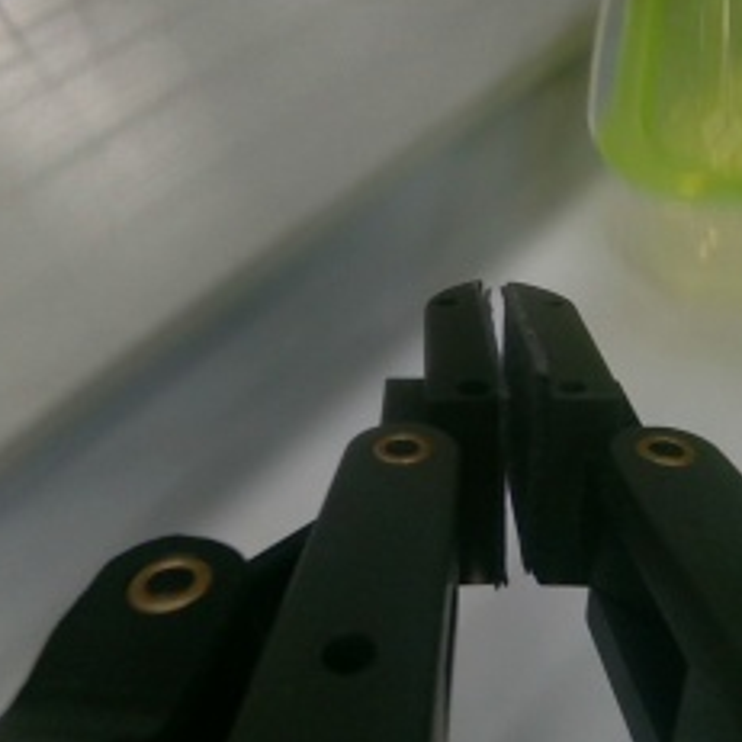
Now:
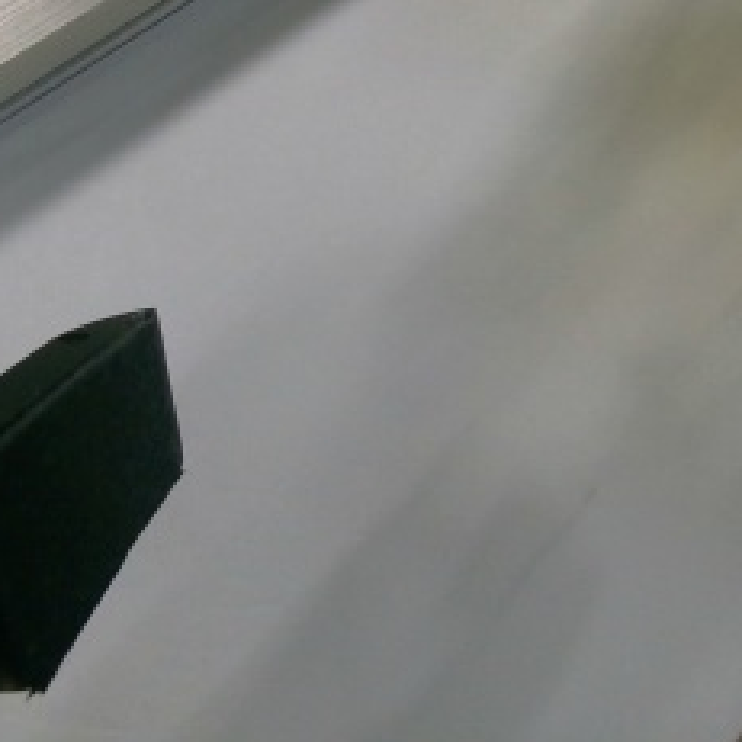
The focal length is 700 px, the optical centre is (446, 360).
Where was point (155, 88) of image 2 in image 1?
[341, 333]
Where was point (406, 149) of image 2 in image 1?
hidden
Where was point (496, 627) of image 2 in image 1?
out of view
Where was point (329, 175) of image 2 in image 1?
hidden
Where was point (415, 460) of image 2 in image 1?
out of view
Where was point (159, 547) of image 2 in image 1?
out of view
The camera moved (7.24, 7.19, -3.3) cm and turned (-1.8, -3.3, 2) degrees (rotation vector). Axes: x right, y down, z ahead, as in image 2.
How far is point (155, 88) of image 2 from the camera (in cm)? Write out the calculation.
Same point in image 1: (341, 333)
Lens distortion: small
Without the rotation = (341, 333) rotated by (1.8, 3.3, -2) degrees = (381, 314)
Shift in x = 381 − 155 = 226 px
Pixels from centre = 381 − 446 = -65 px
Depth = (focal length × move right − pixels from centre × move ahead) ÷ shift = (700 × 7.24 − (-65) × (-3.3)) ÷ 226 = (5068 − 214.5) ÷ 226 = 4853.5 ÷ 226 = 21.5 cm
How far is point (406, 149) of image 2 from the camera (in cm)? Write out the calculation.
Same point in image 1: hidden, so can't triangulate
Depth ≈ 19.2 cm
